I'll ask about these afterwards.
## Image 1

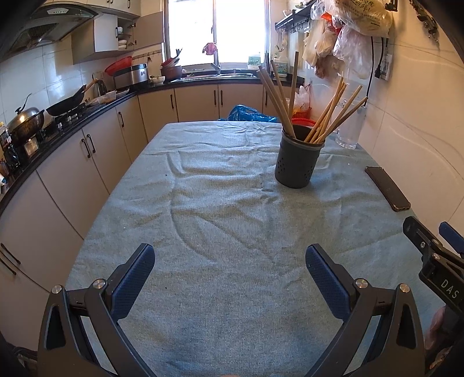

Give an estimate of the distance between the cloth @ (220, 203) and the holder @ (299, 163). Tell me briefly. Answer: 151 mm
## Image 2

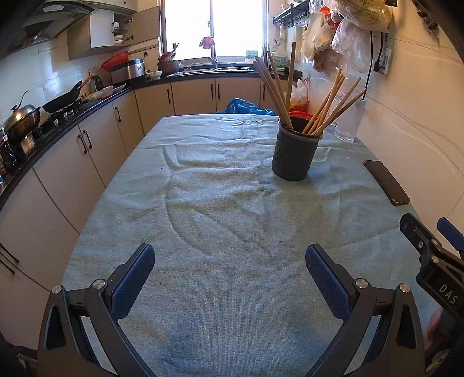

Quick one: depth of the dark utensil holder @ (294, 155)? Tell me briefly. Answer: About 286 mm from the camera.
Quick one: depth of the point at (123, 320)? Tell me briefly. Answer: Close to 140 mm.
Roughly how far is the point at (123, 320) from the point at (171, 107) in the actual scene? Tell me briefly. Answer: Close to 1552 mm.
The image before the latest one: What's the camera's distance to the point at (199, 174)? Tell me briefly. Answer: 355 mm or so.
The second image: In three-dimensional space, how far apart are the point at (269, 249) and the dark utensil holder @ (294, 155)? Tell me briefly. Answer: Somewhere around 161 mm.
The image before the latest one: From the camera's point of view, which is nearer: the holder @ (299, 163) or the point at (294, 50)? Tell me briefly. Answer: The holder @ (299, 163) is closer to the camera.
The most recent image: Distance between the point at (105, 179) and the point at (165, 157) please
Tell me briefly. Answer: Best guess: 942 mm.
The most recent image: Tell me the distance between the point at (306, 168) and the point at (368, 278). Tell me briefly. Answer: They're about 219 mm apart.
